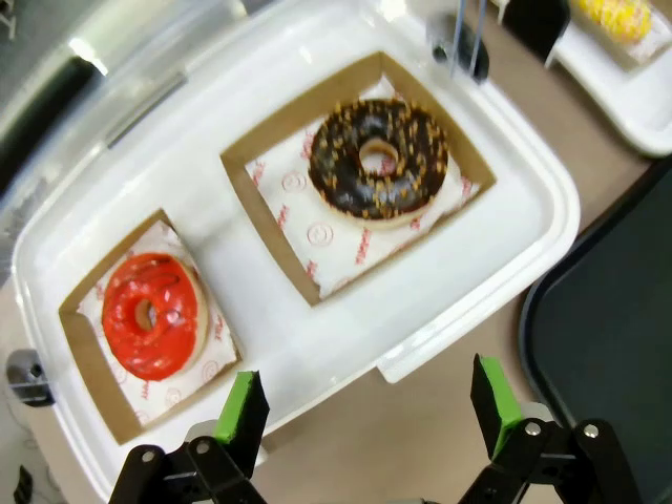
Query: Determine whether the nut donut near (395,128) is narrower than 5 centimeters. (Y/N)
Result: N
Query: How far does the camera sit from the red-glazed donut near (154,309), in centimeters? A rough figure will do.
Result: Looking through the camera, the red-glazed donut near (154,309) is about 25 centimeters away.
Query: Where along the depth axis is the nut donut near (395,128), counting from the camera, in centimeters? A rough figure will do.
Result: The nut donut near (395,128) sits 24 centimeters from the camera.
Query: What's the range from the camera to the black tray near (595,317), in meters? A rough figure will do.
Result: In this image, the depth of the black tray near (595,317) is roughly 0.23 meters.
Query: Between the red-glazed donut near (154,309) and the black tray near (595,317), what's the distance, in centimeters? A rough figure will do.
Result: Between the red-glazed donut near (154,309) and the black tray near (595,317), the distance is 32 centimeters.
